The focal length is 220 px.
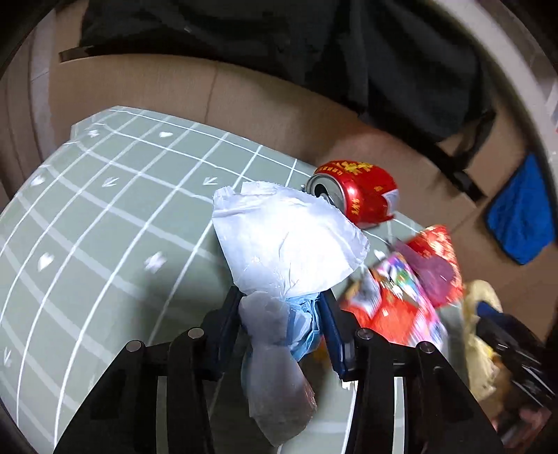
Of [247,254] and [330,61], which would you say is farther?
[330,61]

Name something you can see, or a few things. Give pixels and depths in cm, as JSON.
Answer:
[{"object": "red drink can", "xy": [356, 190], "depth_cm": 17.6}, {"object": "green grid mat", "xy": [105, 224], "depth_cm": 12.7}]

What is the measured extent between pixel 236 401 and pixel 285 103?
0.282 meters

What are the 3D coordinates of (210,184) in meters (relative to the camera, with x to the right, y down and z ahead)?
(-0.065, -0.049, 0.190)

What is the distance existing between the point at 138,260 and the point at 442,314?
323 millimetres

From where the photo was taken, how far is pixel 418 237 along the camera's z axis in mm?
187

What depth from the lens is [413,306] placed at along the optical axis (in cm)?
15.4

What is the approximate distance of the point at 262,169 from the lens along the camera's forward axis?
0.229 meters

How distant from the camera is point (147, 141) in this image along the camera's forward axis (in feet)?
0.639

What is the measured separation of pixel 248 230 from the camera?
11.2 centimetres

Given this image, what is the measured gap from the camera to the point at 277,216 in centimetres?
11.3

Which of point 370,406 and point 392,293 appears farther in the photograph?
point 392,293

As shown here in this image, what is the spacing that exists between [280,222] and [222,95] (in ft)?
0.695

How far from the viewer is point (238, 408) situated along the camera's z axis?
0.310ft

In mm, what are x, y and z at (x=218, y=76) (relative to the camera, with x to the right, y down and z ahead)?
(-75, -194, 200)

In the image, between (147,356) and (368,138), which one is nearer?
(147,356)

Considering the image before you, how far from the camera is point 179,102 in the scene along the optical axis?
0.749 ft

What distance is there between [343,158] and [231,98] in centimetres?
16.1
